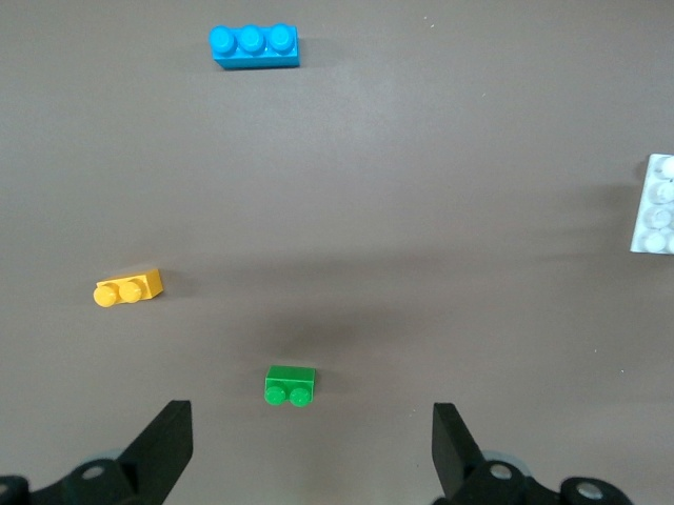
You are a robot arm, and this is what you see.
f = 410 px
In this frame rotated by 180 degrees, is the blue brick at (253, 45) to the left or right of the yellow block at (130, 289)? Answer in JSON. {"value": "left"}
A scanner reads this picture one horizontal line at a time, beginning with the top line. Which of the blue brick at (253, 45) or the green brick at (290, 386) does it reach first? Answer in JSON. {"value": "the blue brick"}
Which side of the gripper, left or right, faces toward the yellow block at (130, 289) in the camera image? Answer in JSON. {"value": "left"}
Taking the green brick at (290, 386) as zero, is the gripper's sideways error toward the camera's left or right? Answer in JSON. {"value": "right"}
